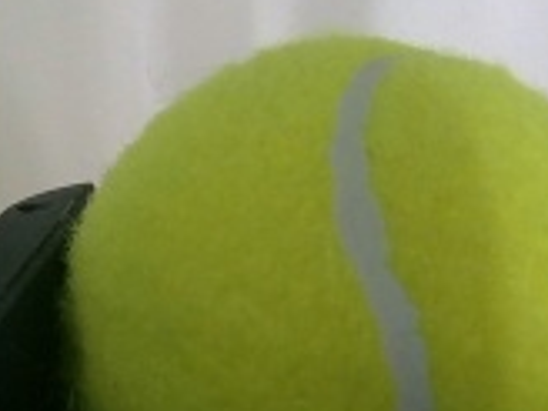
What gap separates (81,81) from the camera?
0.212 metres

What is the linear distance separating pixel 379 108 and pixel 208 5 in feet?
0.563

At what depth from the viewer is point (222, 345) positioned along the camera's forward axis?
0.068 m

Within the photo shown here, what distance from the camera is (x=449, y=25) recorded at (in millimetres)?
231

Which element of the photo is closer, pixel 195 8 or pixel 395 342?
pixel 395 342

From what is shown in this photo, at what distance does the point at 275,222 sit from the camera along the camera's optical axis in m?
0.069

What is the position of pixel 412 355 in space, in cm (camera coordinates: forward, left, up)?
(6.4, -1.2, -1.4)

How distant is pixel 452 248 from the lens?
0.222 ft

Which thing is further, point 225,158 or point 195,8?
point 195,8

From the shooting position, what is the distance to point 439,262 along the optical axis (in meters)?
0.067

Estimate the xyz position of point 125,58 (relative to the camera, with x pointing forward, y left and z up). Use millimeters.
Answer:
(231, 46, 46)

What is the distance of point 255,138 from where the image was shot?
75mm

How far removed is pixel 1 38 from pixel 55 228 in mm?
95

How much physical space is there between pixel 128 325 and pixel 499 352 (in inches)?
1.43

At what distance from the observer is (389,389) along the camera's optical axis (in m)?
0.064

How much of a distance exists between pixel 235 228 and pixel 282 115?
1.4cm

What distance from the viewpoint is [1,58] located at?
0.552 ft

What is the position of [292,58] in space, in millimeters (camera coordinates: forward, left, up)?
(83, -2, 16)

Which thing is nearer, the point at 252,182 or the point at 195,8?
the point at 252,182

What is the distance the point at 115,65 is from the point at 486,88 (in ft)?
0.554
